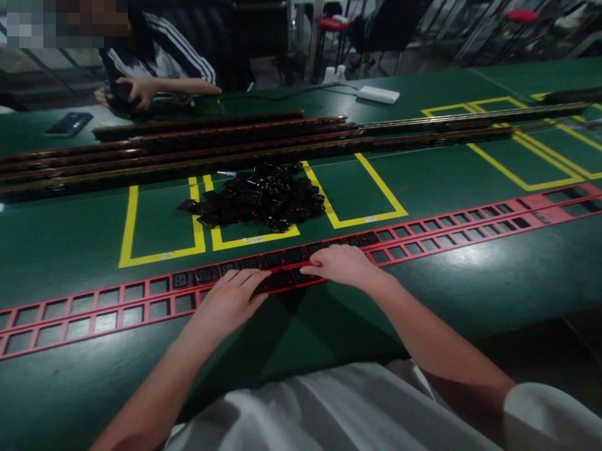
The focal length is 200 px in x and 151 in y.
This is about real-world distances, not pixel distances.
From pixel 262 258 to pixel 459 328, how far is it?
40.1 centimetres

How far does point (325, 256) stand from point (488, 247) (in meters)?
0.39

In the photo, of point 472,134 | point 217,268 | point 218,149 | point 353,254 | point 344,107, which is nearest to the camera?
point 353,254

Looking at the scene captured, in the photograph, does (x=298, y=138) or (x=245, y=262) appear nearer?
(x=245, y=262)

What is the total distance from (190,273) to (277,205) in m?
0.26

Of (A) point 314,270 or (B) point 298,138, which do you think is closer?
(A) point 314,270

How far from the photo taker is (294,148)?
573mm

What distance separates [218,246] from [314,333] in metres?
0.29

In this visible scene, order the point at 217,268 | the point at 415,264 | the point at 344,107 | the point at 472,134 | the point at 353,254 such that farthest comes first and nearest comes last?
the point at 344,107, the point at 472,134, the point at 415,264, the point at 217,268, the point at 353,254

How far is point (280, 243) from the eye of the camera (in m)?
0.44

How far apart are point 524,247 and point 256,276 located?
1.911 ft

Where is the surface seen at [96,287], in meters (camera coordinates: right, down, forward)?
(-0.406, 0.163, 0.381)

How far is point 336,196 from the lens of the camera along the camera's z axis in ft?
1.71

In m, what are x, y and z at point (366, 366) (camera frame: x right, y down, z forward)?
(0.094, 0.270, 0.287)

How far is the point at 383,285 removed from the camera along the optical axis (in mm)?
287

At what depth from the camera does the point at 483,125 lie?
667 millimetres

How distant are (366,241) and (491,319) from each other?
0.29m

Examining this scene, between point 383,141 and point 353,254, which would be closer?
point 353,254

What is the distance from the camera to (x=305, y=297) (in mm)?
379

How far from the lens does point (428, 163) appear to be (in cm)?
60.1

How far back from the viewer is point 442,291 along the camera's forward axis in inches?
15.63

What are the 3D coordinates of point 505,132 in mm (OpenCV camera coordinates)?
(647, -393, 651)

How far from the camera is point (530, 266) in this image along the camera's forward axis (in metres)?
0.43
